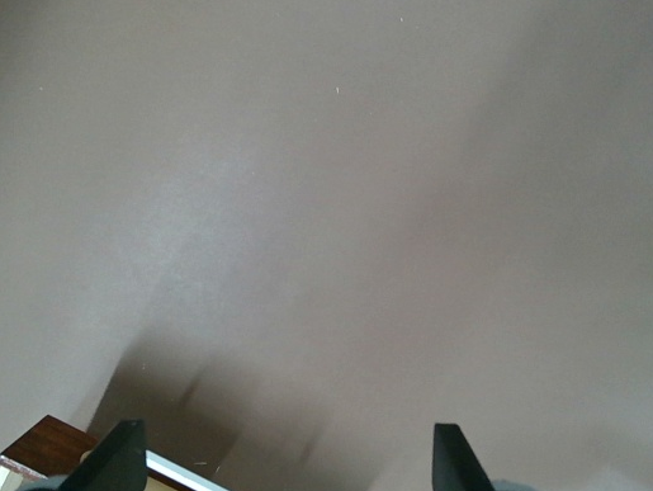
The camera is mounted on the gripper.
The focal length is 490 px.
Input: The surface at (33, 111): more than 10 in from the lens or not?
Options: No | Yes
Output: Yes
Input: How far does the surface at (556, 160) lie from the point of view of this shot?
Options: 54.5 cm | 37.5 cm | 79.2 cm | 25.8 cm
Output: 54.5 cm
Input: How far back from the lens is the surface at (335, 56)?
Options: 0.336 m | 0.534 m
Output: 0.534 m
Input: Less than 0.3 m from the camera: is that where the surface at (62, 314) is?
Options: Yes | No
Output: No
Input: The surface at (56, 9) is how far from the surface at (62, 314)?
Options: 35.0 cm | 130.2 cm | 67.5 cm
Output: 35.0 cm
